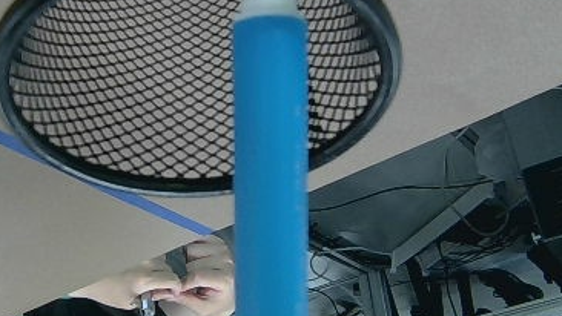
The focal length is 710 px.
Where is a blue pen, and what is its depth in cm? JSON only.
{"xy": [271, 253], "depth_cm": 11.5}
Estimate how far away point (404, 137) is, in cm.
35.3
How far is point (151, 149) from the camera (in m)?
0.197
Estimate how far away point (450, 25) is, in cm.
28.5
